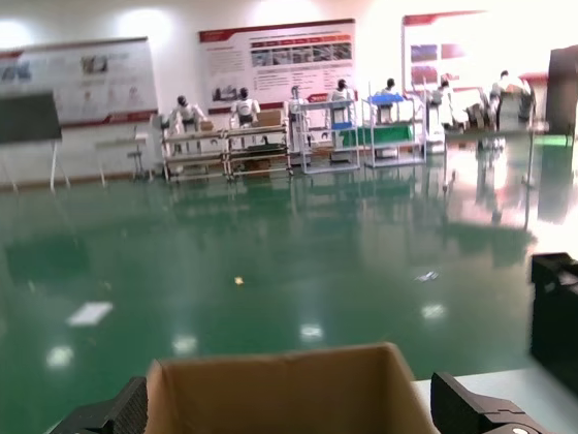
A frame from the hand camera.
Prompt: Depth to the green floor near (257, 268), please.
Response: 318.5 cm.

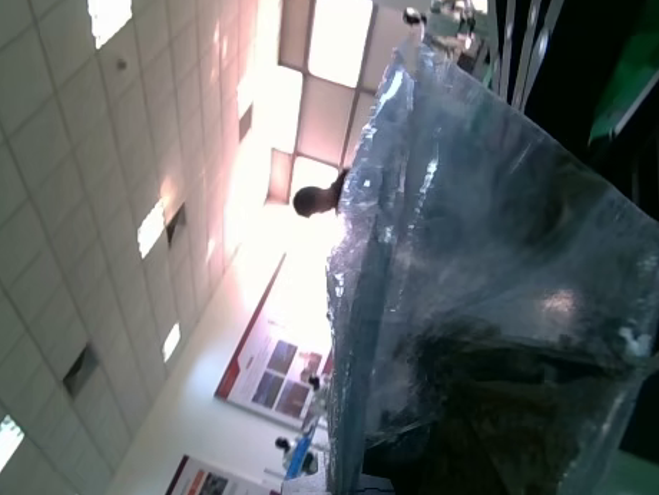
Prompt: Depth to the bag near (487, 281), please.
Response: 18.9 cm.

